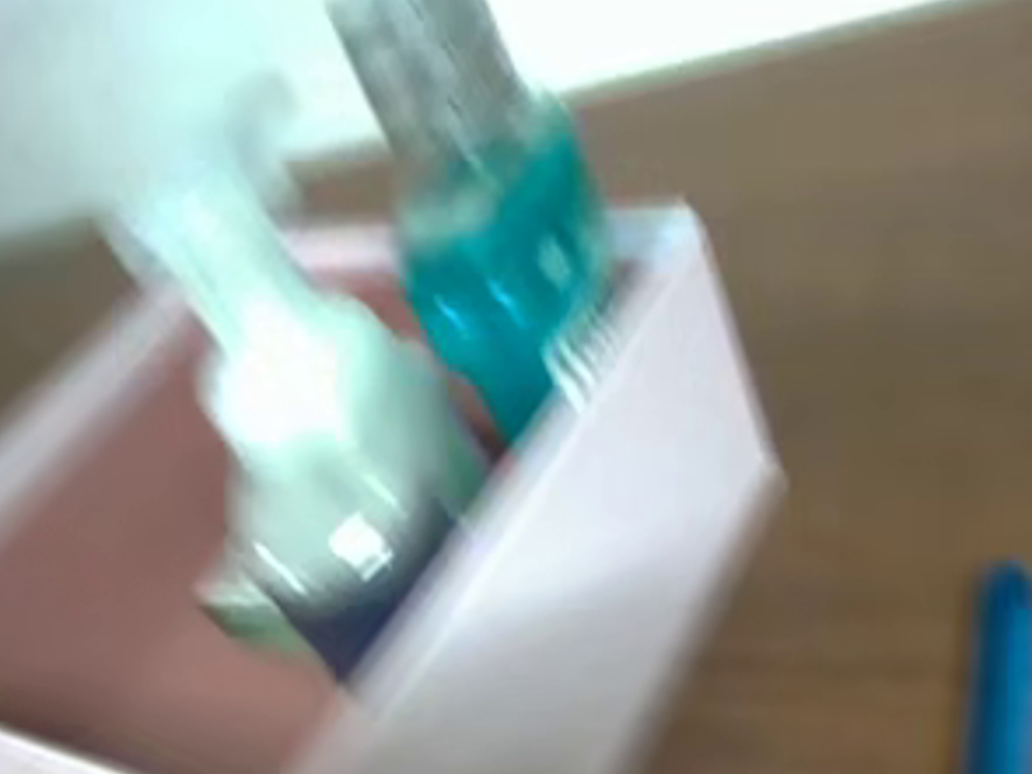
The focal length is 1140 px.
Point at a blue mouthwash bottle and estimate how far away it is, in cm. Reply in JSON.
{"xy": [502, 222], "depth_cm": 24.4}
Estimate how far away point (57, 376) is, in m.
0.612
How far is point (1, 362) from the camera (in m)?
0.655
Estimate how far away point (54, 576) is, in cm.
36.2
